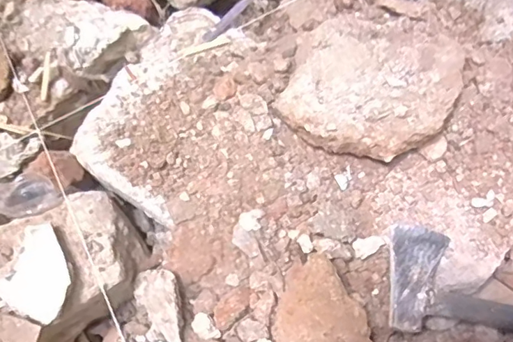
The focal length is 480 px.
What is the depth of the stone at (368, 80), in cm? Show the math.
Edge pixels: (278, 96), (459, 96)
True size: about 17.0 cm
Size in pixels = 459 - 278 = 181 px
Depth = focal length * true size / size in pixels = 480 * 17.0 / 181 = 45.1 cm
